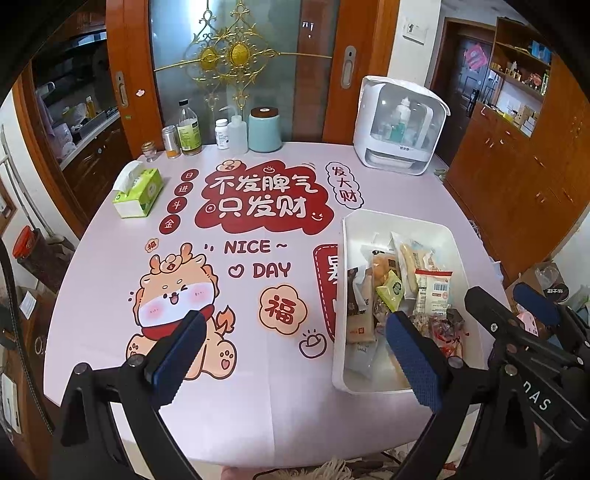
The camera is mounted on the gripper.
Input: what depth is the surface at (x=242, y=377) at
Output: 11.8 inches
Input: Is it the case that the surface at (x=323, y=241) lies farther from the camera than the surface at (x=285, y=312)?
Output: Yes
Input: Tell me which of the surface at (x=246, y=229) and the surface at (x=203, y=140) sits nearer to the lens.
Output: The surface at (x=246, y=229)
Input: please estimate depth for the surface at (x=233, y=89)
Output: 23.7 inches
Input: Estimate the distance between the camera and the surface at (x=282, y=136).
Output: 30.9 inches
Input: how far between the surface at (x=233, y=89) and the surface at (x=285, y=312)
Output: 27.9 inches
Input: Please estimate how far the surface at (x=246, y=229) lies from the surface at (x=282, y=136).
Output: 19.6 inches
